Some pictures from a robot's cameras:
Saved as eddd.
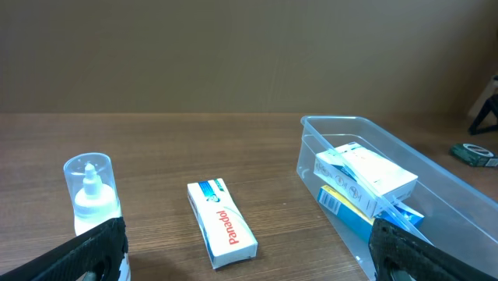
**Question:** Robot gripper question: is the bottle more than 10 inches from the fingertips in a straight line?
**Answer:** No.

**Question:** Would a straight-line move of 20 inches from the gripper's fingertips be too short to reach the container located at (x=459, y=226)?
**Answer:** No.

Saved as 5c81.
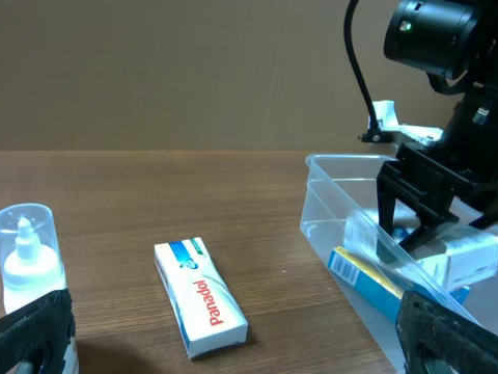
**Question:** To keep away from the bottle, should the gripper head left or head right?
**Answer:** Right.

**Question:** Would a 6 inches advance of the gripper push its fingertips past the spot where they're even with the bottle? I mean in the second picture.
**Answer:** Yes.

